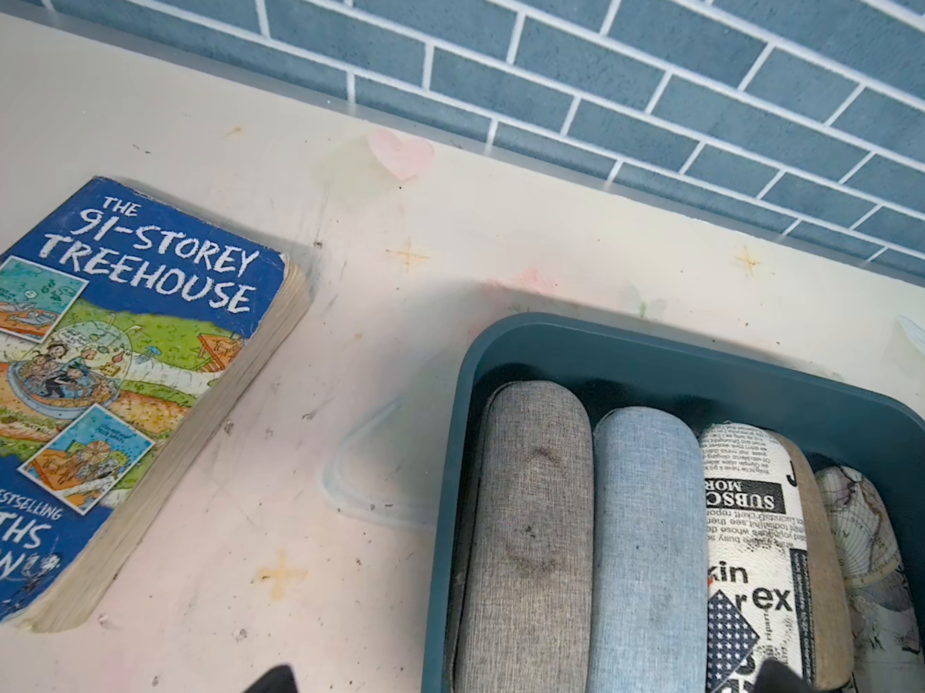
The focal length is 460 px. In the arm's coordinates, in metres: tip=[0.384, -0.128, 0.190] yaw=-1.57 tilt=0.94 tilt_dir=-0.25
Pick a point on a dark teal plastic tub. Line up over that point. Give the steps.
Dark teal plastic tub: pixel (620, 367)
Spot straight below the gripper: (442, 649)
Gap right in the picture ≈ 0.107 m
Gap up in the picture ≈ 0.151 m
Picture right, in the arm's axes = (cos(yaw), sin(yaw)) = (cos(-1.57), sin(-1.57)) = (0.001, -1.000)
Picture up, in the arm's axes = (-sin(yaw), cos(yaw)) = (1.000, 0.001)
Move = gap right × picture right + gap up × picture up = 0.107 × (0.001, -1.000) + 0.151 × (1.000, 0.001) = (0.151, -0.107) m
New position = tip + move = (0.384, -0.128) + (0.151, -0.107) = (0.535, -0.235) m
Distance to move = √(0.151² + (-0.107)²) = 0.185 m
Lined up to begin with (within 0.02 m)? 0.185 ≥ 0.02, so no
